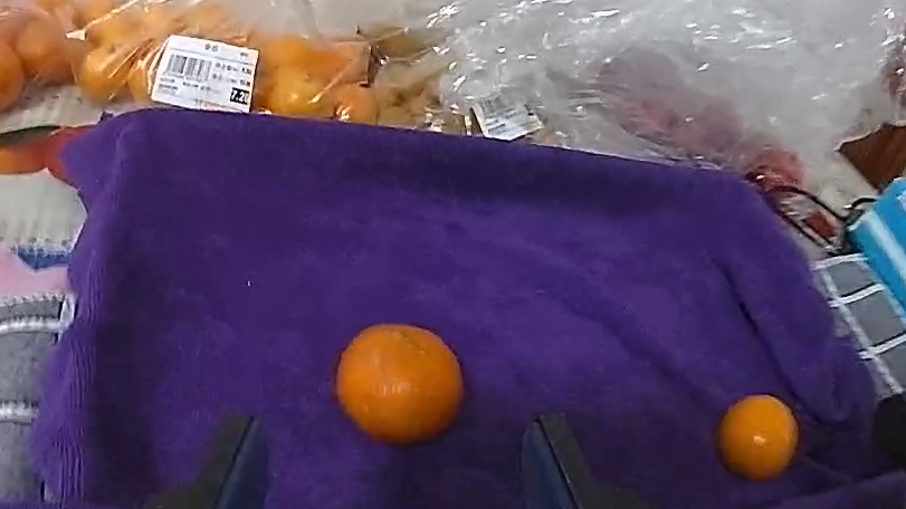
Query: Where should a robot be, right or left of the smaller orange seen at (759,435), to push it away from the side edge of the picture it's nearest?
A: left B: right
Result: B
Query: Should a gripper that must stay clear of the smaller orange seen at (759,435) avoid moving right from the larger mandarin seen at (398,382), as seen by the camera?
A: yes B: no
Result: A
